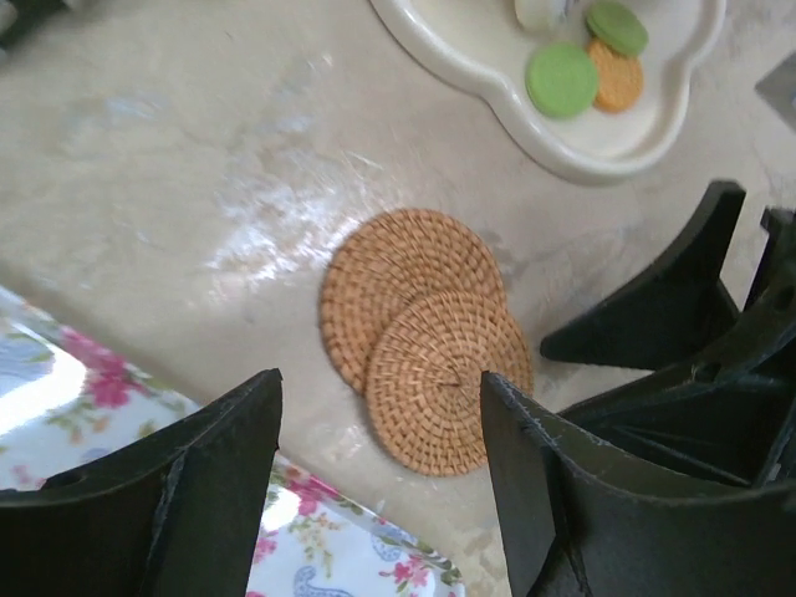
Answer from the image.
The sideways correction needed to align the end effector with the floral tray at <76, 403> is 12.7 cm to the left.
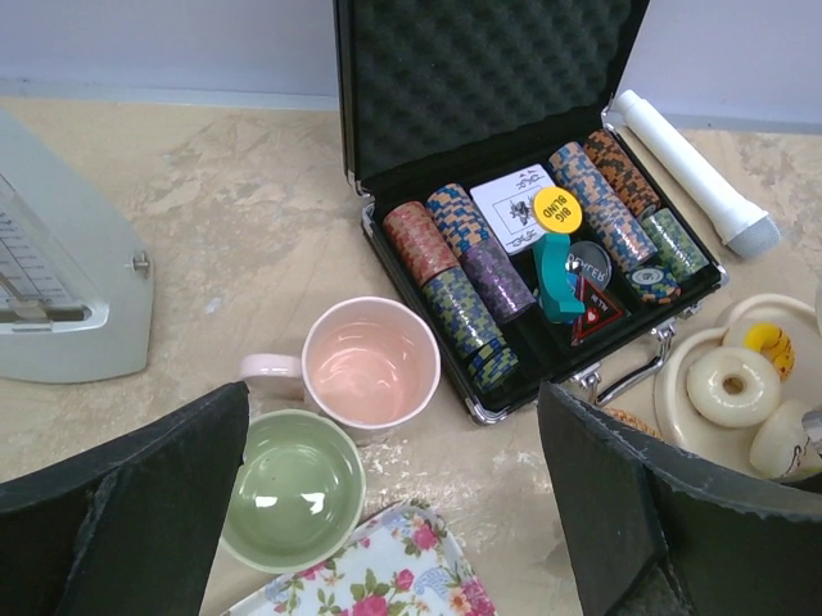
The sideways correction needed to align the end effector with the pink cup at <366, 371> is 3.2 cm to the left.
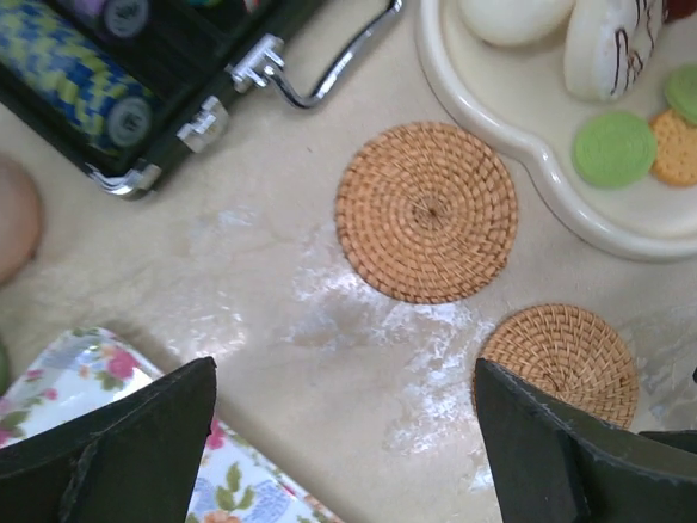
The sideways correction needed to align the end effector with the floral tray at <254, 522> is 5.7 cm to the left.
